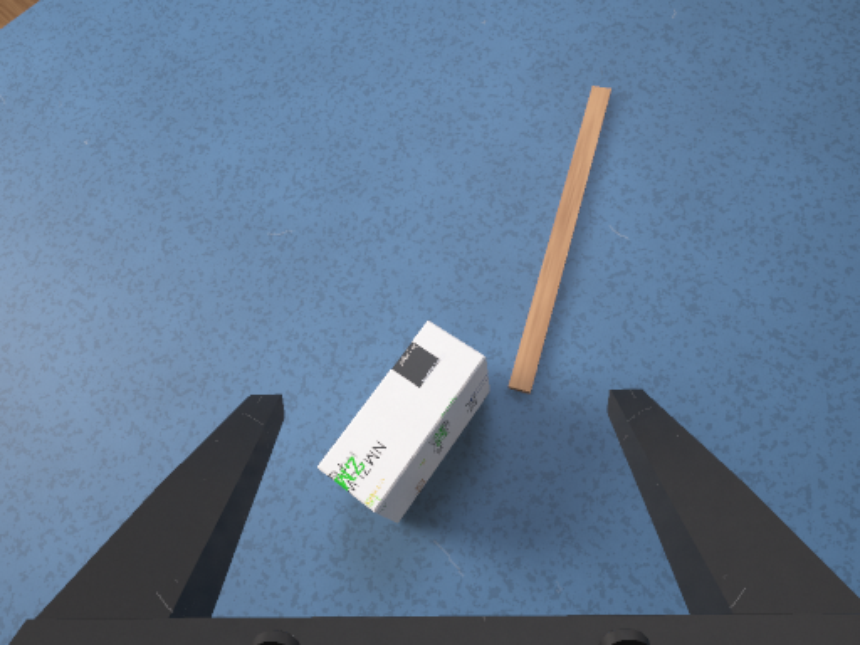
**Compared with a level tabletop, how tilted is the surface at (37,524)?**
approximately 0 deg

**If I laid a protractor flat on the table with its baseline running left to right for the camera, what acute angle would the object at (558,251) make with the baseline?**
approximately 72 deg

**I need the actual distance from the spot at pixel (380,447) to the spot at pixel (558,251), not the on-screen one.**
approximately 13.7 cm

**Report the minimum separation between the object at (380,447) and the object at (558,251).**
approximately 0.9 cm

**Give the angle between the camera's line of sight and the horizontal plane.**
approximately 67 deg

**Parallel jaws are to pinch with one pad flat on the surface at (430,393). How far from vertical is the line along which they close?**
approximately 0 deg

